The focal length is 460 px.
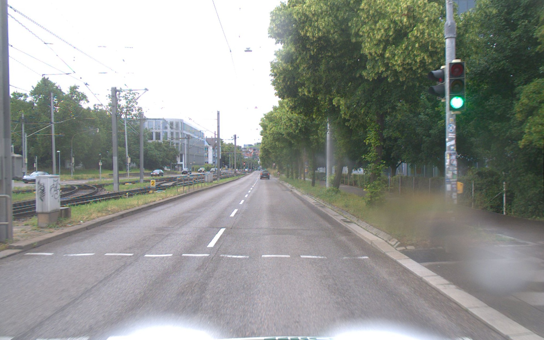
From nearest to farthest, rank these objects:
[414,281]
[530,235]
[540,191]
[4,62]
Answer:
[414,281], [4,62], [530,235], [540,191]

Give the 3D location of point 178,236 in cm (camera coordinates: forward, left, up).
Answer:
(1045, 223, -151)

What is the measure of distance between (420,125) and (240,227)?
16.5 meters

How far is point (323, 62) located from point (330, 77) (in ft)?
9.68

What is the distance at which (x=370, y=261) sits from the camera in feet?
25.6

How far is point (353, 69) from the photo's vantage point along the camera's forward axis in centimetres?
1776

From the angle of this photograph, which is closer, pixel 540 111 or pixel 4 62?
pixel 4 62

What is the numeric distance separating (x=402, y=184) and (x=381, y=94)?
576 inches

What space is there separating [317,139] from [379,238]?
25.5m

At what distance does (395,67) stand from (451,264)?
6.42 m

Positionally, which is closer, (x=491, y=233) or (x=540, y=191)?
(x=491, y=233)

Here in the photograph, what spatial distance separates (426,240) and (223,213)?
820 centimetres

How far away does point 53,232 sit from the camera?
10081 millimetres

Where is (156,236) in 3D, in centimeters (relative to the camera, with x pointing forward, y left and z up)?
(1040, 273, -150)

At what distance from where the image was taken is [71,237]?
1007cm

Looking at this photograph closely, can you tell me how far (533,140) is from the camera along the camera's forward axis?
10791mm

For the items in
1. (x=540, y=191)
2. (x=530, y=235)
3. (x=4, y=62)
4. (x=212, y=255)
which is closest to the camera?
(x=212, y=255)

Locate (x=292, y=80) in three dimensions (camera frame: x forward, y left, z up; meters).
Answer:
(17.16, -0.59, 3.10)

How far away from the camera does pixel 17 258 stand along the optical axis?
7.85 metres

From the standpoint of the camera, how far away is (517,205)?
15.1 metres

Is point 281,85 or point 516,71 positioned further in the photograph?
point 281,85

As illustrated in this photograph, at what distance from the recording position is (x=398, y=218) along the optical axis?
13484mm

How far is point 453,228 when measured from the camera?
33.5 feet
